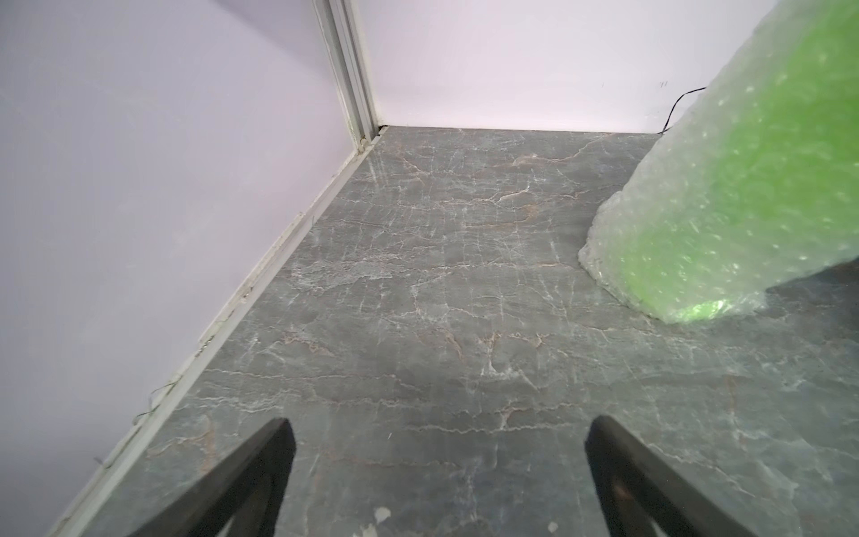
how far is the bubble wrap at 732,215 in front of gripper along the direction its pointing 0.061 meters
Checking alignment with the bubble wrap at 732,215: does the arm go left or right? right
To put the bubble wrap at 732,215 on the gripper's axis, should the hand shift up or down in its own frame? up
